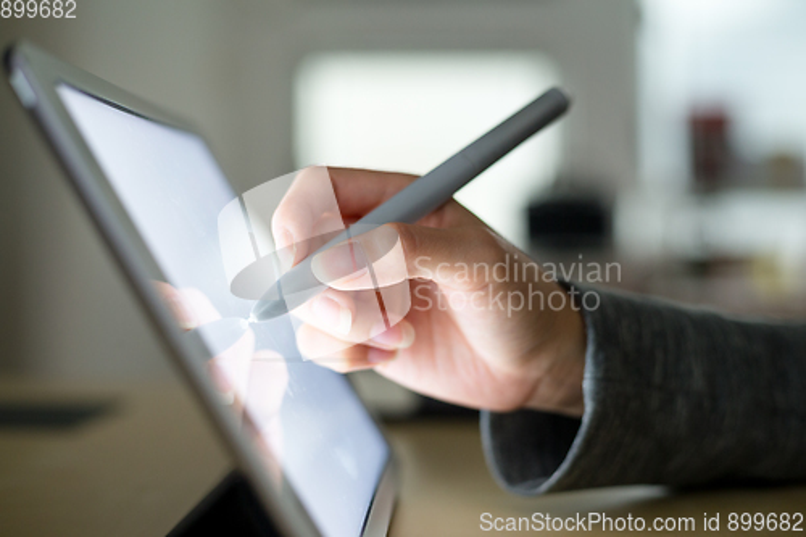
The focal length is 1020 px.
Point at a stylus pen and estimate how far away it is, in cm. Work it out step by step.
Position in the image: (421, 194)
Edges: (250, 316), (563, 94)
Size in pixels = √((563 - 250)² + (316 - 94)²) = 384 px
Physical size ≈ 13.5 cm
Depth = focal length × physical size / size in pixels = 1020 × 13.5 / 384 = 35.9 cm
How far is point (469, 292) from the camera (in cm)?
36.4
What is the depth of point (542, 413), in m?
0.421
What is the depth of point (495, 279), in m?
0.358
